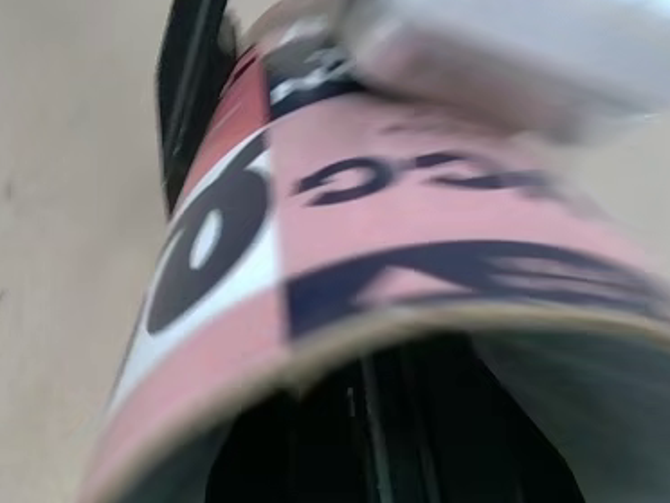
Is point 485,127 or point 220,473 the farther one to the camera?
point 485,127

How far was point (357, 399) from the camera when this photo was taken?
6.8 cm

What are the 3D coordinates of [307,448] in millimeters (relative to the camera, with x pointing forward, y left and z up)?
(64, 3, -18)

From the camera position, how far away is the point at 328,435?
0.065m

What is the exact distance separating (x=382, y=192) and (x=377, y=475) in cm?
2.5

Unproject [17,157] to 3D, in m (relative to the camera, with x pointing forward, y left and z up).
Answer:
(0.182, 0.084, 0.025)

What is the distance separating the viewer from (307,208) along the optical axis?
0.209 feet

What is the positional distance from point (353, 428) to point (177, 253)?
0.084ft

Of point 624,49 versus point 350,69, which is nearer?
point 624,49

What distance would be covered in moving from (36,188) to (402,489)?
0.153 metres

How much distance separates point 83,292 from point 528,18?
14.7cm

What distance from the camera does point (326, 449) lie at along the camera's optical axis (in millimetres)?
64

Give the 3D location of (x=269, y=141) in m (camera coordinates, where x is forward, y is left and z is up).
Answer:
(0.082, 0.008, 0.013)

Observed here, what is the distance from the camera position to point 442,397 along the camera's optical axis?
0.226 feet

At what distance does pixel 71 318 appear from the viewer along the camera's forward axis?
0.182 meters

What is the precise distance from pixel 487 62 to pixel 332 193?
2.5 centimetres

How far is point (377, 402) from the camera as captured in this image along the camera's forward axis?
0.068 m

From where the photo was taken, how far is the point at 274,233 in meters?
0.062

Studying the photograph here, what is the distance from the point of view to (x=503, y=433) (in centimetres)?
6.7

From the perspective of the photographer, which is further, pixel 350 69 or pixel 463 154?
pixel 350 69
